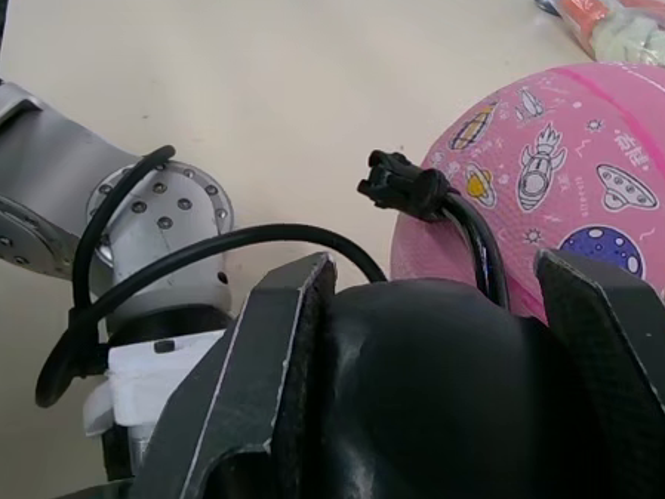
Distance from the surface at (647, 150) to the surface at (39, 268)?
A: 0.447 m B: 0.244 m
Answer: B
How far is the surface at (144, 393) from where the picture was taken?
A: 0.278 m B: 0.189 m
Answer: B
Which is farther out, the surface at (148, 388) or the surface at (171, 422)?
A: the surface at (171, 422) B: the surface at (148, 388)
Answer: B
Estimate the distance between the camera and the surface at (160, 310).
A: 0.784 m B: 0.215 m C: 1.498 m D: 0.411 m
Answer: B
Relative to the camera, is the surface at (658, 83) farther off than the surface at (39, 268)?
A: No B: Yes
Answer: A
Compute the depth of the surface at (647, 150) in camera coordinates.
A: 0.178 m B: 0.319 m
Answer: A
